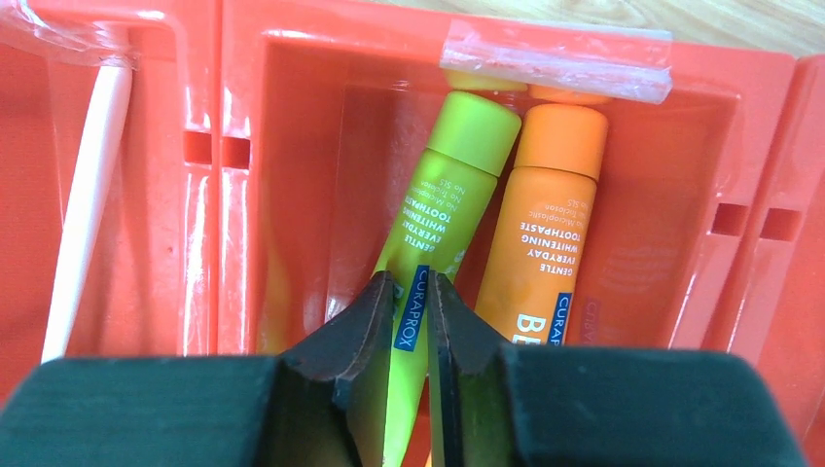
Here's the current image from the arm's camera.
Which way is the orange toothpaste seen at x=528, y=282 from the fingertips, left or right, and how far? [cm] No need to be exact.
I'd say 4 cm to the right.
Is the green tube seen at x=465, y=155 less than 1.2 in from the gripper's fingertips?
No.
